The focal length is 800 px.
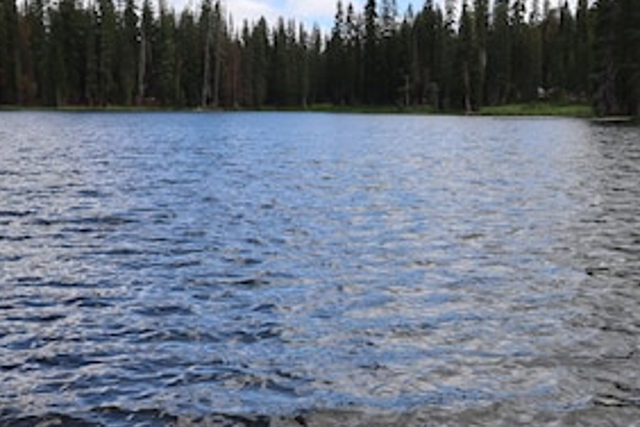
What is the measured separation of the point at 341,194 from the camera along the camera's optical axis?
34946mm

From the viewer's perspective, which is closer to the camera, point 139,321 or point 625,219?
point 139,321

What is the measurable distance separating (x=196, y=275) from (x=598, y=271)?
31.2 feet

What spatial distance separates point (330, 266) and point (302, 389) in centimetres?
854

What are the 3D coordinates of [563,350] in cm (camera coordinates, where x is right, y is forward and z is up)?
(404, 1287, -227)

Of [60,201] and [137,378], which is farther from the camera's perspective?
[60,201]

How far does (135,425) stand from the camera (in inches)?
403

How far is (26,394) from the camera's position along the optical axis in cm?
1133

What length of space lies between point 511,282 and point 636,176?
24337 mm

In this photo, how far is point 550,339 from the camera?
13489 mm

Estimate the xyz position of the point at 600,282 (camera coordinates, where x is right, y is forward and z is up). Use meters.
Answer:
(6.34, 17.62, -1.57)

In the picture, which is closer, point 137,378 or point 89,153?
point 137,378

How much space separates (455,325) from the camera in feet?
47.4

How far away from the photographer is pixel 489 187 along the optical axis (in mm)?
36993

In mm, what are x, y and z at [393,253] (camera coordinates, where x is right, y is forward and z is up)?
(2018, 21552, -1091)

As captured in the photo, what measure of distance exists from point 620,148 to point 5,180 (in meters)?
40.8

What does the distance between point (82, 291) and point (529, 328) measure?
9.28 metres

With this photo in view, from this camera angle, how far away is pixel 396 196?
112 feet

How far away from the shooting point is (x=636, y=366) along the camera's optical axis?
1208 cm

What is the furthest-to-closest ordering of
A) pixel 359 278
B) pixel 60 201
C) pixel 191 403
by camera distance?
1. pixel 60 201
2. pixel 359 278
3. pixel 191 403

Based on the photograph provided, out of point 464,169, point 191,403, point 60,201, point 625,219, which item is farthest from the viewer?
point 464,169

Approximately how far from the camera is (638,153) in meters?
52.2

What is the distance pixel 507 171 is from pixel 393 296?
29353 mm
